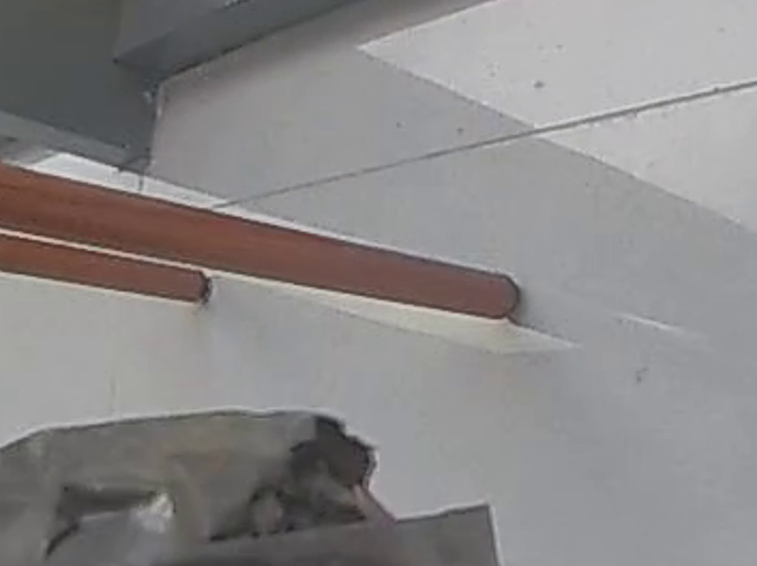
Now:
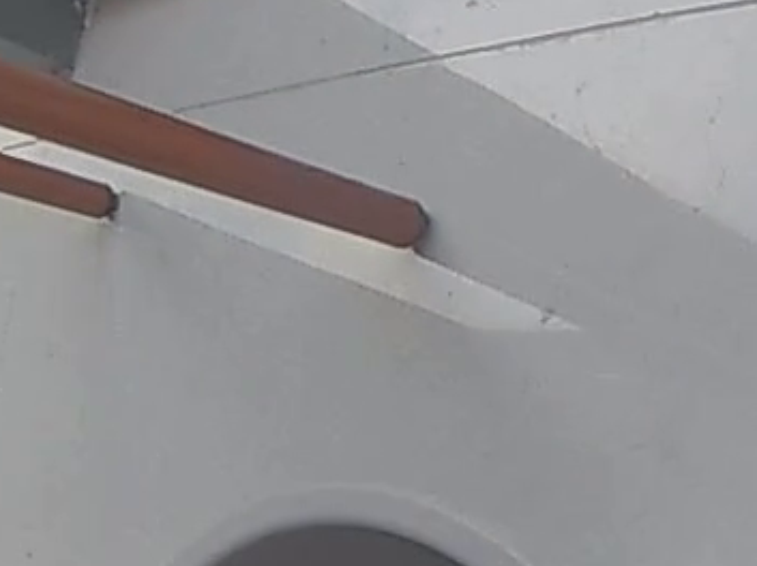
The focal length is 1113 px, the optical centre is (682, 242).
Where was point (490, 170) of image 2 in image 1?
[570, 243]
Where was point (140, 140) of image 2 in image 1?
[230, 240]
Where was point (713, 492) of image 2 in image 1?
out of view
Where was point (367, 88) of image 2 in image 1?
[446, 169]
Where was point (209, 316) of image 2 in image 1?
[314, 390]
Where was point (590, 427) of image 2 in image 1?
[691, 475]
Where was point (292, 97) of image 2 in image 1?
[373, 179]
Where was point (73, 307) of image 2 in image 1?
[177, 387]
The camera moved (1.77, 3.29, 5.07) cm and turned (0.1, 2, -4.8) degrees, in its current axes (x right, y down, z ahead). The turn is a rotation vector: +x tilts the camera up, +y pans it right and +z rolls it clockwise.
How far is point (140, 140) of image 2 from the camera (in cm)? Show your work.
Match in image 1: (230, 240)
Lens distortion: too large to triangulate
Estimated depth ~ 46.6 cm
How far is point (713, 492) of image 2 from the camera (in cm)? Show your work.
Match in image 1: out of view, so can't triangulate
Estimated depth ~ 47.2 cm
